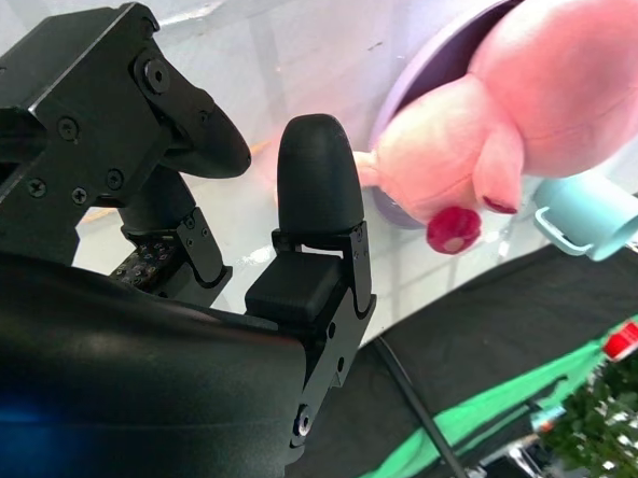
| measured distance the surface at x=605, y=244 to the surface at x=410, y=194 | 31.7 centimeters |
| sensor-to-surface at x=408, y=279 distance | 50.4 centimeters |
| the surface at x=605, y=244/the surface at x=410, y=194 closer to camera | The surface at x=410, y=194 |
| viewer distance to the surface at x=473, y=318 | 91.5 centimeters |
| farthest of the surface at x=619, y=310 and the surface at x=525, y=98 | The surface at x=619, y=310 |
| measured depth of the surface at x=524, y=13 | 22.7 centimeters |
